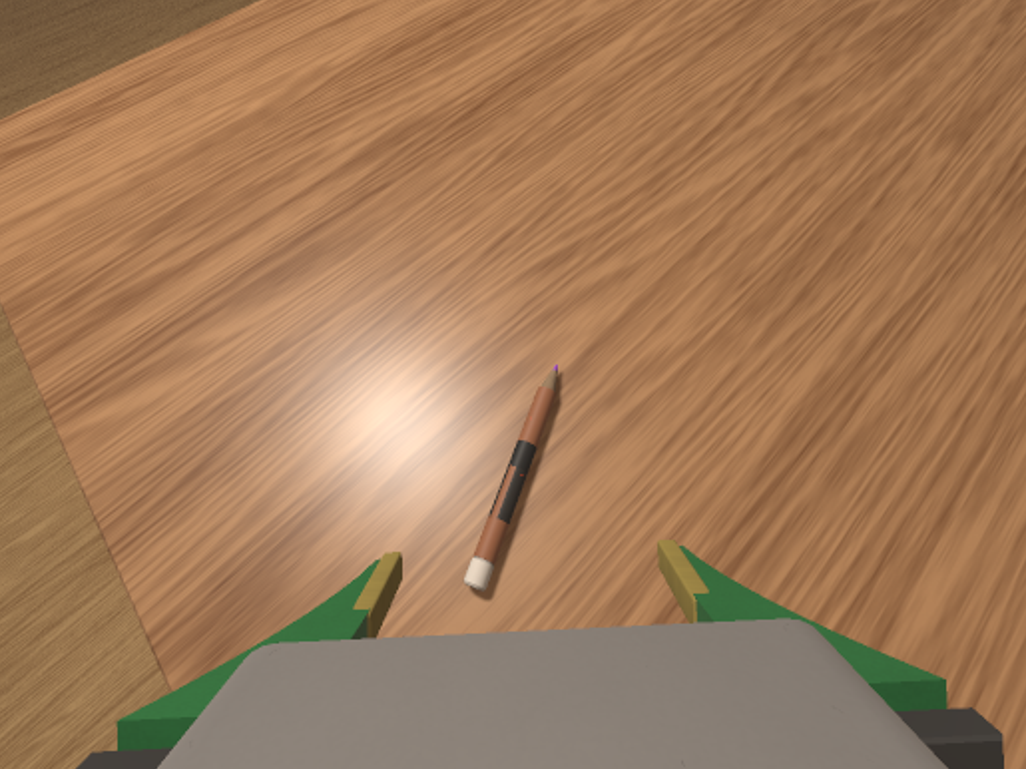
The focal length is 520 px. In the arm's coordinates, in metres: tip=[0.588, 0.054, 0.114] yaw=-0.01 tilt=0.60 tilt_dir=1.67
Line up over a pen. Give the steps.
Pen: pixel (511, 487)
Going straight down, the gripper lands at: (547, 595)
Gap right in the image ≈ -0.013 m
Gap up in the image ≈ 0.042 m
Image right, in the arm's axes = (cos(yaw), sin(yaw)) = (cos(-0.01), sin(-0.01)) = (1.000, -0.010)
Image up, in the arm's axes = (-sin(yaw), cos(yaw)) = (0.010, 1.000)
Move = gap right × image right + gap up × image up = -0.013 × (1.000, -0.010) + 0.042 × (0.010, 1.000) = (-0.013, 0.042) m
Target = tip + move = (0.588, 0.054) + (-0.013, 0.042) = (0.575, 0.096) m
Distance to move = √((-0.013)² + 0.042²) = 0.044 m
Lined up to begin with (within 0.02 m)? 0.044 ≥ 0.02, so no
